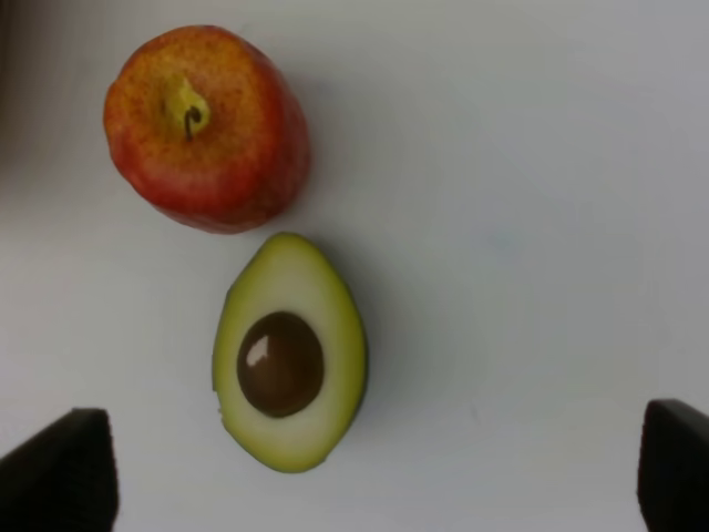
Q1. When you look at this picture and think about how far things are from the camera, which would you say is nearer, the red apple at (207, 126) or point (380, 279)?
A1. red apple at (207, 126)

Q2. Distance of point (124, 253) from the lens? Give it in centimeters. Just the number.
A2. 31.5

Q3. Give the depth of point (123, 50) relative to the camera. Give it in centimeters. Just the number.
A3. 32.6

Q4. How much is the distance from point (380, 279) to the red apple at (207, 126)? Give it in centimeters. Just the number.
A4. 10.4

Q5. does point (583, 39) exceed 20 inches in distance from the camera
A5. nope

